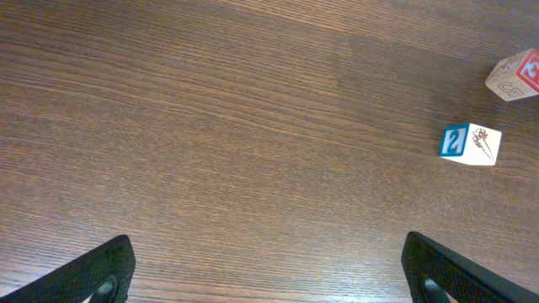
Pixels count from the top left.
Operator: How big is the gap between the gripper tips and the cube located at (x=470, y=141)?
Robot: Roughly 222 millimetres
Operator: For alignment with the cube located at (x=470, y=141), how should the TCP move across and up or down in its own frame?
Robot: Right by 171 millimetres; down by 21 millimetres
